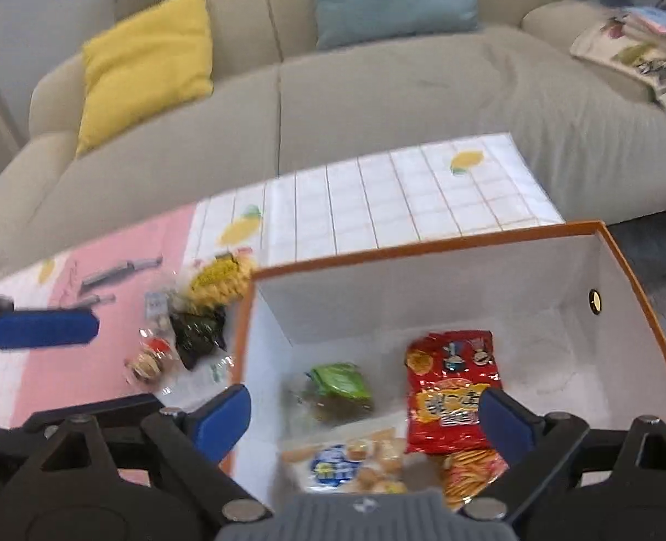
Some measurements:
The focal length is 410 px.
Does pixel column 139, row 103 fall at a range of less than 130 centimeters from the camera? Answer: Yes.
